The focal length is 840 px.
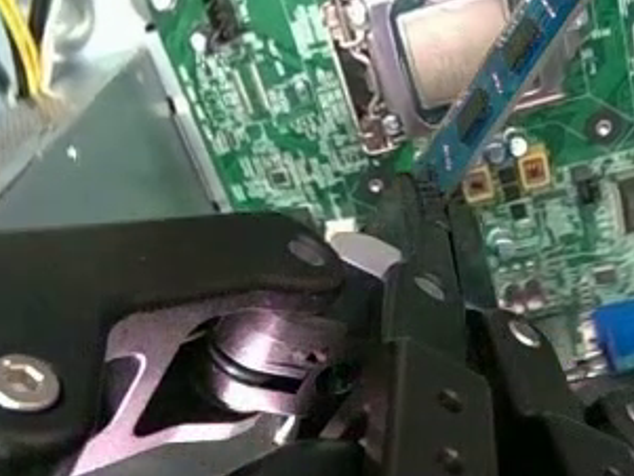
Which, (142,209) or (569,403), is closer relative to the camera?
(569,403)

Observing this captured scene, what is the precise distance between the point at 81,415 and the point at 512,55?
13.5cm

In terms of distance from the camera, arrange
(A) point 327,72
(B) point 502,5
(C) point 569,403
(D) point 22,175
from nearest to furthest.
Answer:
(C) point 569,403, (D) point 22,175, (B) point 502,5, (A) point 327,72

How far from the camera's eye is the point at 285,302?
0.366 ft

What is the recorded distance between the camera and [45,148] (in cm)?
19.9

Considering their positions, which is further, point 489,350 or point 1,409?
point 489,350

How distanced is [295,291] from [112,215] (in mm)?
124

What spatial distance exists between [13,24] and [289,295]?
0.167 meters

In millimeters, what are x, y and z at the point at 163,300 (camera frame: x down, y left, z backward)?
(7, 17, -96)

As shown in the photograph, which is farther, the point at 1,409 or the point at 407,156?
the point at 407,156

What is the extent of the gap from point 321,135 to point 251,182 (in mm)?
29

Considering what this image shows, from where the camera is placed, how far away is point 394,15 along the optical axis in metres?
0.248

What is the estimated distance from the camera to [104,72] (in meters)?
0.255

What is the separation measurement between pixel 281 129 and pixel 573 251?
108 mm

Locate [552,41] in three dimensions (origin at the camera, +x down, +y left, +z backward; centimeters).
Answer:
(-4.1, -4.9, -17.3)

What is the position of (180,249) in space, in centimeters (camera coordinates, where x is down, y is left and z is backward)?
(0.2, 1.7, -10.5)

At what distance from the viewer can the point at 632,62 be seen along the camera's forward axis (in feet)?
0.824

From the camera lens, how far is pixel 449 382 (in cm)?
9.6

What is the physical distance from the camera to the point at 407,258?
0.448 feet

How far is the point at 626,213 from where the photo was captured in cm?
27.3

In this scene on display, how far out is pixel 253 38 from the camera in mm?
260

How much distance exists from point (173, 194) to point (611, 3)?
145mm

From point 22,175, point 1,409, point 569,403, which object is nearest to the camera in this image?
point 1,409
